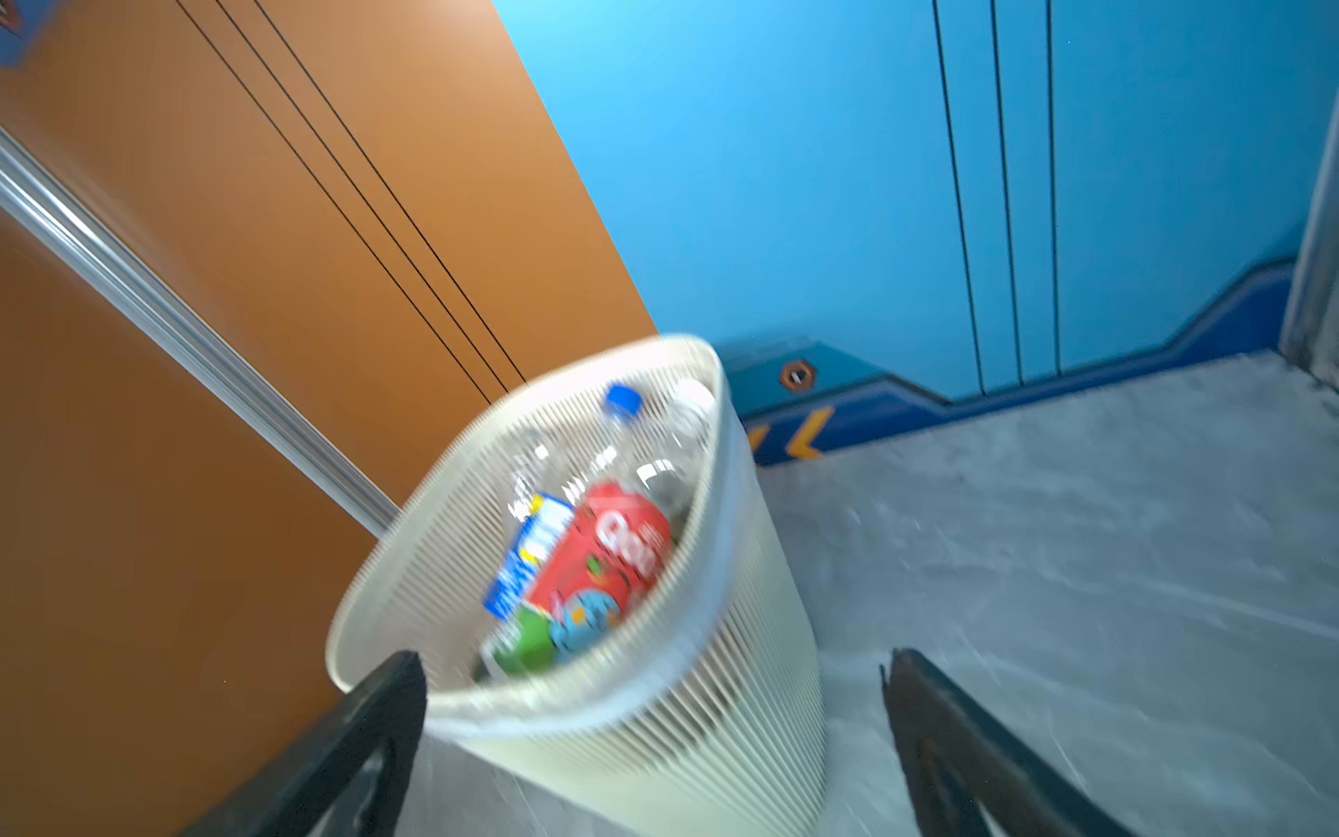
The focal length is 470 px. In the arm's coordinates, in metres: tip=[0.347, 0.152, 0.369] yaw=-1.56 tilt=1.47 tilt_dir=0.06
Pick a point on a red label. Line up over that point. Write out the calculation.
Red label: pixel (611, 550)
Going straight down, the gripper lands: below the picture
Error right in the picture ≈ -0.065 m
Error up in the picture ≈ 0.120 m
Picture right, in the arm's axes = (cos(yaw), sin(yaw)) = (cos(-1.56), sin(-1.56)) = (0.011, -1.000)
Picture up, in the arm's axes = (-sin(yaw), cos(yaw)) = (1.000, 0.011)
Move = error right * picture right + error up * picture up = -0.065 * (0.011, -1.000) + 0.120 * (1.000, 0.011) = (0.119, 0.066) m
Goal = tip + move = (0.347, 0.152) + (0.119, 0.066) = (0.466, 0.218) m
Distance to move = sqrt(0.119^2 + 0.066^2) = 0.136 m
Lined up before the move (within 0.02 m)? 0.136 >= 0.02, so no
